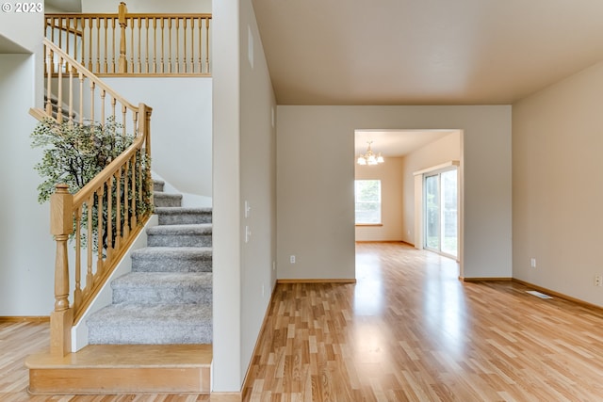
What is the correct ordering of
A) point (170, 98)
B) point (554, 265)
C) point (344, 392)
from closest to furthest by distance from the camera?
point (344, 392), point (554, 265), point (170, 98)

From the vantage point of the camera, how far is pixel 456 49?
9.60ft

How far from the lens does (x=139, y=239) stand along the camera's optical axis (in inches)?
111

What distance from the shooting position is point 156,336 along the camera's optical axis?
6.89 feet

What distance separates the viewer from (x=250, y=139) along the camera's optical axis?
2.21 meters

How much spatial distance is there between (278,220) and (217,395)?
9.52 feet

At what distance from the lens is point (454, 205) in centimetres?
652

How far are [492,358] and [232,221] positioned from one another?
7.08ft

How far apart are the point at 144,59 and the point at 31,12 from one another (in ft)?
6.72

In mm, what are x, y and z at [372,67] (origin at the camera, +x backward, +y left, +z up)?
(-3299, -775, 1457)

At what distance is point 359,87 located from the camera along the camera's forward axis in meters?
3.86

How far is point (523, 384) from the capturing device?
1917mm

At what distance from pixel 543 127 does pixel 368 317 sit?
136 inches

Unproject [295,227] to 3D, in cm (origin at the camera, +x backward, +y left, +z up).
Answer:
(-457, 9, -40)

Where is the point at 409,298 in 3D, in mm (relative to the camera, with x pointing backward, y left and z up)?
(-3711, -1321, -1200)

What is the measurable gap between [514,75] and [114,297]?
15.5 feet

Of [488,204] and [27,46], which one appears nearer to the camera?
[27,46]

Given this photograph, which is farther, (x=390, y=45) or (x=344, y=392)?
(x=390, y=45)

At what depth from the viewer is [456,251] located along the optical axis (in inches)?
253

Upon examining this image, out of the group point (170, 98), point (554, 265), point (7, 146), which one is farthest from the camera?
point (170, 98)

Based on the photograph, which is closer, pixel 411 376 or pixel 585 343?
pixel 411 376

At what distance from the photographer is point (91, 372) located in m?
1.81

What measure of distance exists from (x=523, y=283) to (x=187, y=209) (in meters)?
4.65
